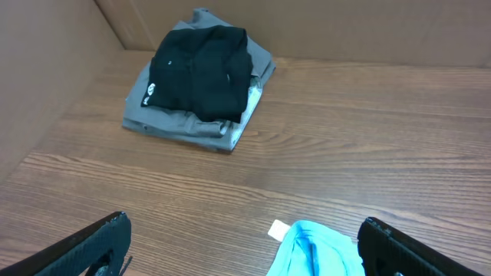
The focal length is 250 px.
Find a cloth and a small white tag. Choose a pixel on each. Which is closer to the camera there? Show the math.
Cloth: at (202, 64), depth ≈ 47.0 cm
Small white tag: at (278, 230), depth ≈ 37.4 cm
Depths: 37.4 < 47.0
Closer: small white tag
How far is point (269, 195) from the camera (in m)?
0.412
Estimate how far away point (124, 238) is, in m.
0.092
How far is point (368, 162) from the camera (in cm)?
43.0
